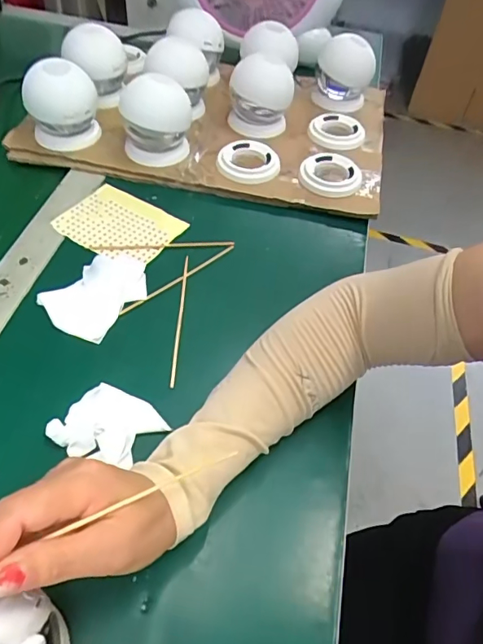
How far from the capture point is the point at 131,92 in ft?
1.736

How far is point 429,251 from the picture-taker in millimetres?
1942

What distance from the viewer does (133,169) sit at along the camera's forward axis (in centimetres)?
56.3

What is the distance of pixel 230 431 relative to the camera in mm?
310

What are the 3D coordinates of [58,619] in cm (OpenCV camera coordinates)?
(-10.4, 16.9, 27.6)

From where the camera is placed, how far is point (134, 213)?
523 mm

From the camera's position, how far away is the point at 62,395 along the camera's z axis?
375 millimetres

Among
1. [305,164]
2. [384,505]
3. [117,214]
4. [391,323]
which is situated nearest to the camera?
[391,323]

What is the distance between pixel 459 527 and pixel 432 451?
29.76 inches

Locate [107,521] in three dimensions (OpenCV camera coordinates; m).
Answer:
(-0.065, 0.098, 0.238)

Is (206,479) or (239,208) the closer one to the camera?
(206,479)

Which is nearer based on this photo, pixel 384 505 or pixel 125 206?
pixel 125 206

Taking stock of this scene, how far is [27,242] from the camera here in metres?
0.481

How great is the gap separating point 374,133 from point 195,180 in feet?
0.883

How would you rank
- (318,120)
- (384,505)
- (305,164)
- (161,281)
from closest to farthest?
(161,281), (305,164), (318,120), (384,505)

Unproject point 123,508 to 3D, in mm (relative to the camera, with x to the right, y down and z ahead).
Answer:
(-59, 93, 243)

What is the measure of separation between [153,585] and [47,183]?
1.590ft

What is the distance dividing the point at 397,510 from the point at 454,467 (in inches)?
6.86

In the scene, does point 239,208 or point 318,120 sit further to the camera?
point 318,120

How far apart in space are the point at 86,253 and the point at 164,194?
125 millimetres

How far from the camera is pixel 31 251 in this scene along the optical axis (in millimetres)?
472

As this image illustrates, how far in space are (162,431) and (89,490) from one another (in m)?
0.130

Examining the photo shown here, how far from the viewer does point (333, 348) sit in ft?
1.156
